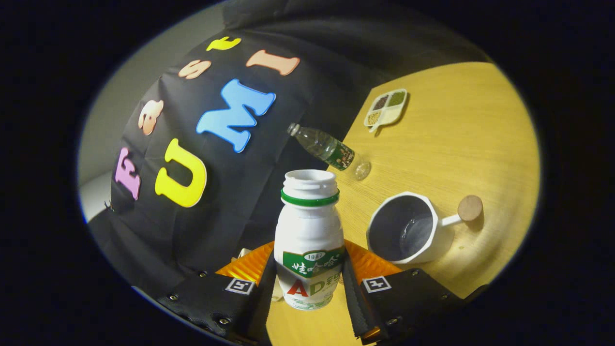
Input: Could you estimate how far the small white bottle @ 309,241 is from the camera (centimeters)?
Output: 9.4 cm
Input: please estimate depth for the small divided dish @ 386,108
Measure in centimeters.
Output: 41.2 cm
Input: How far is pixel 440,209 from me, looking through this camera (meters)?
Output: 0.166 m
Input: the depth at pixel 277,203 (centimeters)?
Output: 69.1 cm
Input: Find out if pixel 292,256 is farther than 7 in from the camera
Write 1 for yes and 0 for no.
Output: 0
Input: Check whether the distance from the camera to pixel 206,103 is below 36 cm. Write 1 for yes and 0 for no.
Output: 0
